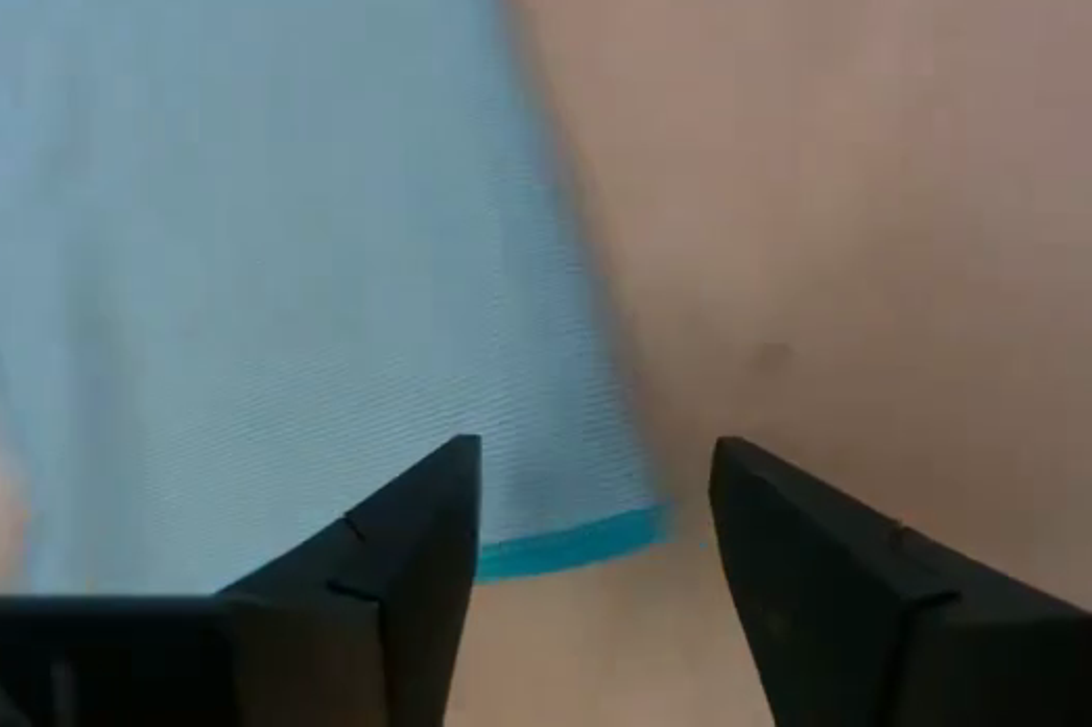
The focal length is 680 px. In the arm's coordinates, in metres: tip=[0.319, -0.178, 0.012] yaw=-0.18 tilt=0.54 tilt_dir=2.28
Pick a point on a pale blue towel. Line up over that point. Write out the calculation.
Pale blue towel: pixel (266, 247)
Where the gripper would land: (622, 464)
Gap right in the picture ≈ -0.085 m
Gap up in the picture ≈ 0.044 m
Picture right, in the arm's axes = (cos(yaw), sin(yaw)) = (cos(-0.18), sin(-0.18)) = (0.984, -0.179)
Picture up, in the arm's axes = (-sin(yaw), cos(yaw)) = (0.179, 0.984)
Move = gap right × picture right + gap up × picture up = -0.085 × (0.984, -0.179) + 0.044 × (0.179, 0.984) = (-0.076, 0.059) m
Goal = tip + move = (0.319, -0.178) + (-0.076, 0.059) = (0.243, -0.119) m
Length of the move = √((-0.076)² + 0.059²) = 0.096 m
Already lined up (within 0.02 m)? 0.096 ≥ 0.02, so no
